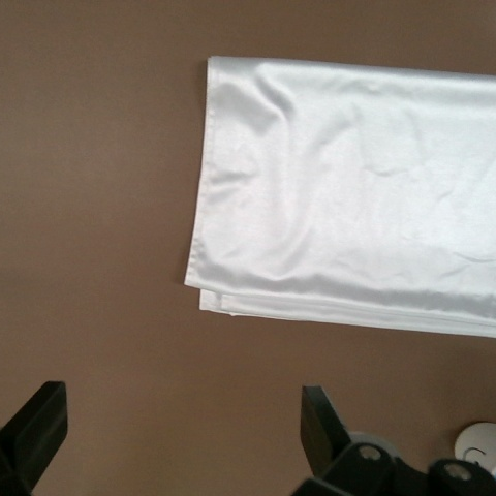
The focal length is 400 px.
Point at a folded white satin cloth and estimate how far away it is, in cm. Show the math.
Pixel: (372, 186)
Edges: (359, 325), (382, 69)
Size in the image = √((382 − 359)² + (325 − 69)²) = 257 px
Actual size ≈ 35.1 cm
Depth = focal length × actual size ÷ size in the image = 400 × 35.1 ÷ 257 = 54.6 cm
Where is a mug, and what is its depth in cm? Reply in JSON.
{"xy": [485, 445], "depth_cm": 55.4}
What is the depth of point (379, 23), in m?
0.523
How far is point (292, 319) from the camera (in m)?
0.584
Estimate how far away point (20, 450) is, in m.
0.116
